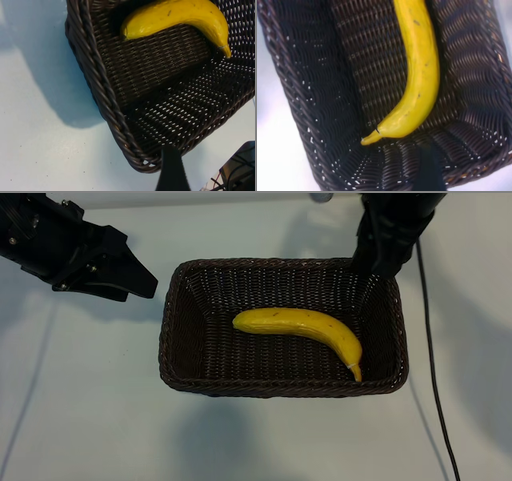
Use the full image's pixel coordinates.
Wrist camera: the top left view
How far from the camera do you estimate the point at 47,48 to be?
0.17 m

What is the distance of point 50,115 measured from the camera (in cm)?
18.2

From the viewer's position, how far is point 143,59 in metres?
0.21

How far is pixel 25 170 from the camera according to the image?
0.569 ft

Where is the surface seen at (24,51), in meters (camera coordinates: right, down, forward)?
(-0.084, -0.031, 0.166)

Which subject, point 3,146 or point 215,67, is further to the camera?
point 215,67

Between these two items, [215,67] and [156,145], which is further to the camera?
[215,67]

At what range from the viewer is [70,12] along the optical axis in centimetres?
13.1

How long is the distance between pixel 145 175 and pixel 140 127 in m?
0.09

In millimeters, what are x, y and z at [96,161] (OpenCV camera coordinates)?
(-34, 73, 213)

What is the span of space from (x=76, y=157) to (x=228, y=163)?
11.33 inches

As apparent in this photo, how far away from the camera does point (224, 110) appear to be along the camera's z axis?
0.20m

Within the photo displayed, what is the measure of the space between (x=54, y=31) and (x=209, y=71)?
174 millimetres

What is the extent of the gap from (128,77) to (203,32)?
0.339ft

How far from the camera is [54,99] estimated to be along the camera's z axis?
18.2 cm

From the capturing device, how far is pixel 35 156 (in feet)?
0.58
